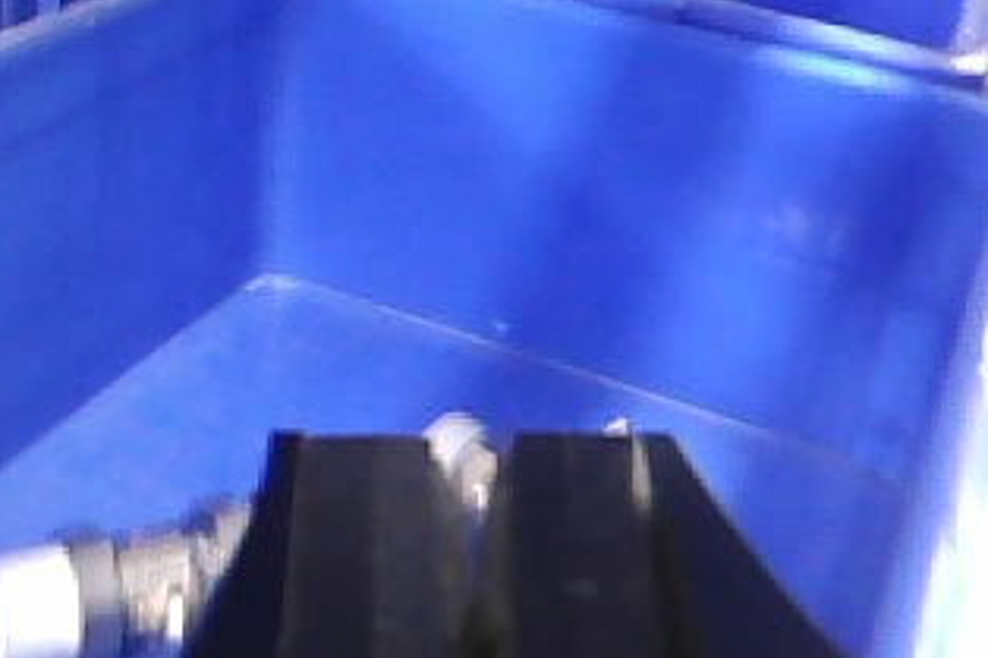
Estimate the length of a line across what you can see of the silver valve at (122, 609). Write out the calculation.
Actual size ≈ 3.4 cm
Edge pixels: (106, 537), (133, 657)
Apparent size = √((133 - 106)² + (657 - 537)²) = 123 px
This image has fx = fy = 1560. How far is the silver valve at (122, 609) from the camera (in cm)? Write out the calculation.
Distance from the camera = focal length × actual size / apparent size = 1560 × 3.4 / 123 = 43.1 cm
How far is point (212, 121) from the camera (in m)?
0.622
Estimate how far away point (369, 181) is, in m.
0.669
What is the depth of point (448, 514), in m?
0.107
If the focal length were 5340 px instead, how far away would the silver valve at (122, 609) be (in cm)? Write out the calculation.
Distance from the camera = focal length × actual size / apparent size = 5340 × 3.4 / 123 = 147.6 cm
